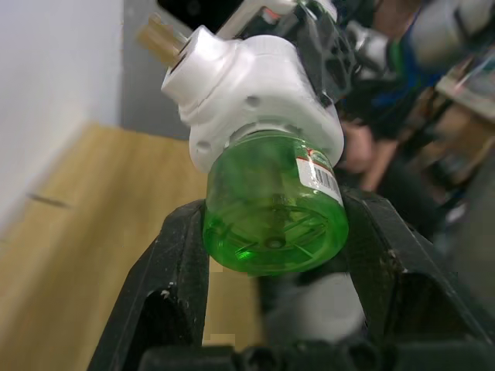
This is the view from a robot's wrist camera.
<question>To pick up the green translucent liquid bottle, how wide is it across? Measure in centimetres. No need to be exact. Say it as you would aloud.</question>
<answer>Four centimetres.</answer>
<question>How far from the camera would you say the green translucent liquid bottle is? Measure in centimetres. No need to be exact. Say it as you would aloud.</question>
<answer>Eight centimetres.</answer>
